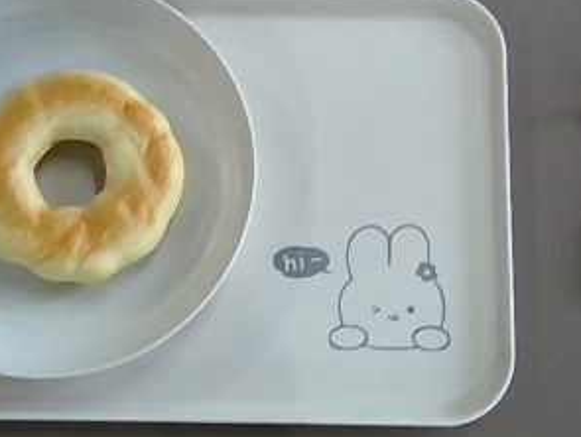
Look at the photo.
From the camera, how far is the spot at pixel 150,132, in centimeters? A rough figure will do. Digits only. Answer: 44
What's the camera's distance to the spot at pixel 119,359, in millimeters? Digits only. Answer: 424
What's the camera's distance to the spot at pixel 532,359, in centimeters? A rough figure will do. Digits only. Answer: 45
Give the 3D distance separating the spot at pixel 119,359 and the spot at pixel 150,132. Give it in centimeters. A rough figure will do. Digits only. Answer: 11
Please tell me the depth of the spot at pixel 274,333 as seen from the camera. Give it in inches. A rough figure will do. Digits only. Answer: 18
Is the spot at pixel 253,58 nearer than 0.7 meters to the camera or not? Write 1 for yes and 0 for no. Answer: 1
